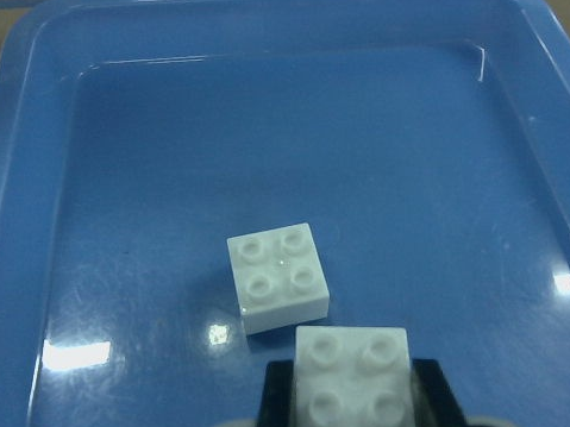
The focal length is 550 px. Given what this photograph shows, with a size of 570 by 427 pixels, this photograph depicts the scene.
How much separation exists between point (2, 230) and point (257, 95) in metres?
0.133

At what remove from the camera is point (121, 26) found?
280 mm

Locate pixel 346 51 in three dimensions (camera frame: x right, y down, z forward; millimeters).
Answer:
(34, -89, 299)

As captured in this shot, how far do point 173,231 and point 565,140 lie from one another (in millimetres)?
177

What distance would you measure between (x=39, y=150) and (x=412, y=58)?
191mm

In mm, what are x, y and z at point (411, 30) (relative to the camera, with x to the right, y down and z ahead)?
(69, -100, 296)

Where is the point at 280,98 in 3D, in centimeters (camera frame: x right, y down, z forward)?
(-0.2, -5.9, 27.9)

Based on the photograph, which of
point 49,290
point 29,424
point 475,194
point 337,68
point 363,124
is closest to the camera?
point 29,424

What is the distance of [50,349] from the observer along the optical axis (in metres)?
0.208

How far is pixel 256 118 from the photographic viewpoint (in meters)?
0.271

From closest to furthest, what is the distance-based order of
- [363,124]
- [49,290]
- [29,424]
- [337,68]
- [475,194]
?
1. [29,424]
2. [49,290]
3. [475,194]
4. [363,124]
5. [337,68]

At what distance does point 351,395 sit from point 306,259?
0.065 metres

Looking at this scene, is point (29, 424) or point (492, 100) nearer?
point (29, 424)

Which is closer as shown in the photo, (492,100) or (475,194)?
(475,194)

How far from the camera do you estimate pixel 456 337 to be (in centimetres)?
20.9

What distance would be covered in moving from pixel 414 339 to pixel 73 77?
207 millimetres

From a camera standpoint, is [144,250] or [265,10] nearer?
[144,250]

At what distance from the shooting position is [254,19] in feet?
0.932

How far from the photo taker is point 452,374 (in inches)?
7.91

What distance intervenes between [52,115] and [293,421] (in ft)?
0.611

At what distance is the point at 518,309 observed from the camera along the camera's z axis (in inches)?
8.44

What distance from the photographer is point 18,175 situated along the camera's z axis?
0.223 metres

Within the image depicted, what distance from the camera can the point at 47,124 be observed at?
0.828 ft
